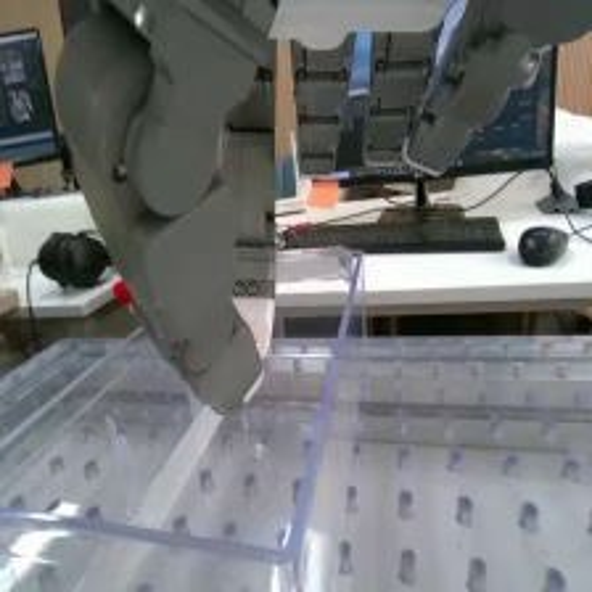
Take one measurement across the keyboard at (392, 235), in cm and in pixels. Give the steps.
Real size ≈ 45.3 cm
Opposite edges: (286, 235), (500, 235)
Size in pixels = 500 - 286 = 214 px
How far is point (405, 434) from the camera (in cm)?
19.6
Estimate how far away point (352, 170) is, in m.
0.91
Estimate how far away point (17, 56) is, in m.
1.32
